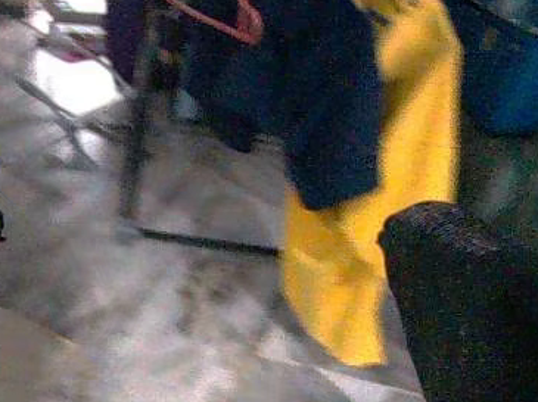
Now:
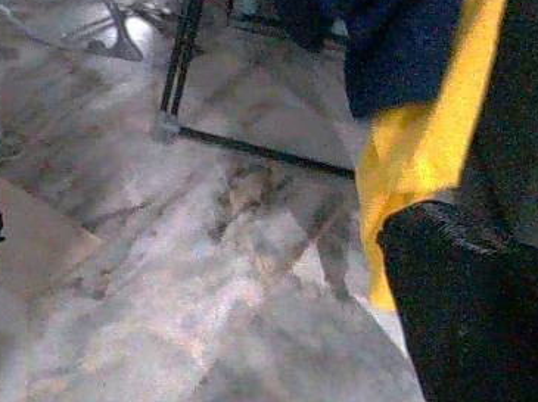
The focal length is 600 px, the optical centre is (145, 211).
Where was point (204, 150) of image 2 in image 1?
[163, 248]
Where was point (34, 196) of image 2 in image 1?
[9, 309]
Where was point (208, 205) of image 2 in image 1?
[173, 299]
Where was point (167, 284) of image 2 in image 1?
[143, 381]
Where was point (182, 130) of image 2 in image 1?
[140, 231]
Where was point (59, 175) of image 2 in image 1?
[30, 287]
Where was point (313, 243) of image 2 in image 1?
[274, 325]
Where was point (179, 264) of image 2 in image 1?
[152, 359]
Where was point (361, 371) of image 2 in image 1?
out of view
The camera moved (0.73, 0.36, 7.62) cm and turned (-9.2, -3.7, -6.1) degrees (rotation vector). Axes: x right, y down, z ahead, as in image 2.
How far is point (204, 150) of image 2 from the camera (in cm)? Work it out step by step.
In image 1: (163, 248)
Lens distortion: small
With the camera's turn undone = (163, 248) rotated by (9.2, 3.7, 6.1) degrees = (203, 155)
Parallax in y = 155 − 150 = 5 px, too small to triangulate
Estimated depth ≈ 124.7 cm
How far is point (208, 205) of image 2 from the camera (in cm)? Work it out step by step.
In image 1: (173, 299)
Lens distortion: small
With the camera's turn undone = (173, 299) rotated by (9.2, 3.7, 6.1) degrees = (207, 207)
Parallax in y = 207 − 205 = 2 px, too small to triangulate
Estimated depth ≈ 111.8 cm
